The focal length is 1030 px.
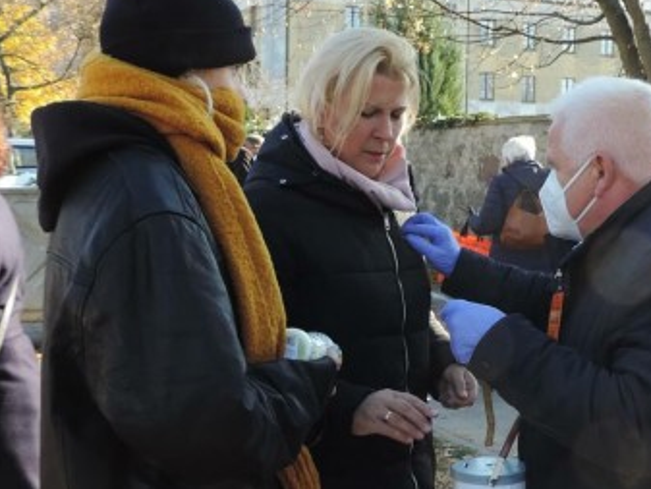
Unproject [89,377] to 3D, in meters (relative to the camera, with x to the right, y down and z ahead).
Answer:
(-0.35, 0.20, 1.59)

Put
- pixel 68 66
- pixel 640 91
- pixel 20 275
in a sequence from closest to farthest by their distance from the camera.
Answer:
pixel 640 91 → pixel 20 275 → pixel 68 66

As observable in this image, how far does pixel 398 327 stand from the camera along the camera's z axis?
2284 millimetres

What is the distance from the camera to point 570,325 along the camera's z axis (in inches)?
76.3

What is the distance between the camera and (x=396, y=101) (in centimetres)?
231

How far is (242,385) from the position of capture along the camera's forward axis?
5.10 feet

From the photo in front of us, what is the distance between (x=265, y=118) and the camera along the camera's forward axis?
900 inches

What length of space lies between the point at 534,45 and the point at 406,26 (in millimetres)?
1703

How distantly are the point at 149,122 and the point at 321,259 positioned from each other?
22.2 inches

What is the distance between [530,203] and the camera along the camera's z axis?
6.52m

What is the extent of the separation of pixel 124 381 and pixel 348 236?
0.80m

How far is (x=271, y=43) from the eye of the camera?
137ft

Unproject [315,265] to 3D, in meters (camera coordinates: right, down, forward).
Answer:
(-0.02, 0.04, 2.17)

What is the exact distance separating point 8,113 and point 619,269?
65.1ft

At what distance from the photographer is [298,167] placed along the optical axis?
2.23m

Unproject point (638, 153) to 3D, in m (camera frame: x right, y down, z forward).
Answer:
(0.58, -0.17, 1.88)

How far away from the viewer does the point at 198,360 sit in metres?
1.52

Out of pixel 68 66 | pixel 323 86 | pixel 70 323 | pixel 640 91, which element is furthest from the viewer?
pixel 68 66

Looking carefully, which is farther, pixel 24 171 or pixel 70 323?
pixel 24 171

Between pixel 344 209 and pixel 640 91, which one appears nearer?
pixel 640 91

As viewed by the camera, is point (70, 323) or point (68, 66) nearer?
point (70, 323)

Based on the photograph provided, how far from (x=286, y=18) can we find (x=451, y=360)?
850 centimetres

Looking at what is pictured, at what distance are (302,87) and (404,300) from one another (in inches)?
20.6
